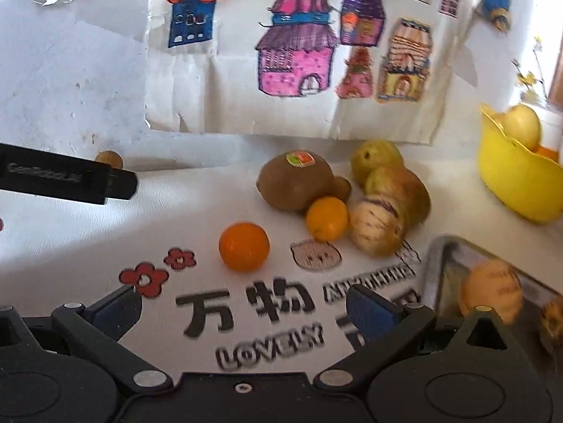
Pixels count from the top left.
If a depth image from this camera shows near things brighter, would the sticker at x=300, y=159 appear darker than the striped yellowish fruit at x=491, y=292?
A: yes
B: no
A

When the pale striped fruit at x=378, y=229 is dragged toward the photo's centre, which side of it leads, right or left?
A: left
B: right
A

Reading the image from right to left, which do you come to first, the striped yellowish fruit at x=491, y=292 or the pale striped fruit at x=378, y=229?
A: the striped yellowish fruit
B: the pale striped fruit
A

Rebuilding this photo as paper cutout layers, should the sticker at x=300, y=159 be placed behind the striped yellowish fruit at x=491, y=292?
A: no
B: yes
B

